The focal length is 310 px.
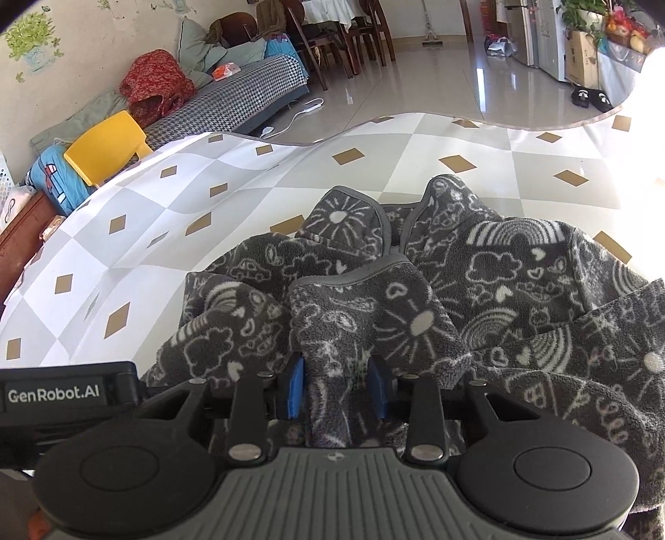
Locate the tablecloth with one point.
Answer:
(166, 216)

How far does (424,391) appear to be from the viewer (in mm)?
85

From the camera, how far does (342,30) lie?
1.744 m

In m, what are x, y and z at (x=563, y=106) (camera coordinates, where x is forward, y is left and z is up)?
(1.141, -1.273, 1.016)

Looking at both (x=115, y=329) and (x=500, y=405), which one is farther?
(x=115, y=329)

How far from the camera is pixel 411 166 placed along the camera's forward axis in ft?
1.305

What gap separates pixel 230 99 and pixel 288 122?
0.390 m

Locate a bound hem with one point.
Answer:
(353, 278)

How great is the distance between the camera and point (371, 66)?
2268 millimetres

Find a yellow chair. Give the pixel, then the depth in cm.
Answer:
[104,146], 66.3 cm

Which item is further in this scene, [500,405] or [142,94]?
[142,94]

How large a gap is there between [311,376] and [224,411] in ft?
0.164

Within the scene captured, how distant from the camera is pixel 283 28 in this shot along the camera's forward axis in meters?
1.468

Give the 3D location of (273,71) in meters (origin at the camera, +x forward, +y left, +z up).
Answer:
(1.439, 0.351, 1.246)

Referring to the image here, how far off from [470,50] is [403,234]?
3724 mm

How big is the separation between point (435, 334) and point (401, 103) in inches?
66.64

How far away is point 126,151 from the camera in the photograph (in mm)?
738

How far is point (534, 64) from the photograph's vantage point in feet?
5.198

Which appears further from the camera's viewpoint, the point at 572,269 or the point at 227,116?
the point at 227,116

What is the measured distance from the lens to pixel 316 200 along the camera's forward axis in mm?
390
